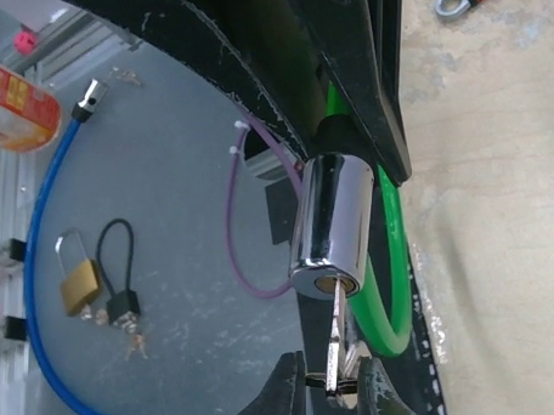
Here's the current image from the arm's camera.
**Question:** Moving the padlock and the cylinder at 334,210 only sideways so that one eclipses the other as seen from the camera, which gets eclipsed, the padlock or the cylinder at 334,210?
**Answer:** the padlock

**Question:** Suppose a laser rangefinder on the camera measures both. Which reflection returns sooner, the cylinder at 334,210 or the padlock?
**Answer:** the cylinder

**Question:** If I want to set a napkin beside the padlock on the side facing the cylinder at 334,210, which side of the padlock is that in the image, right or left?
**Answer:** right

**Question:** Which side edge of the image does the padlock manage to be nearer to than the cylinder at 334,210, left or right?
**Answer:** left

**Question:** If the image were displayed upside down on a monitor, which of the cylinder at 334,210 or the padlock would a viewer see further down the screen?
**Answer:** the cylinder

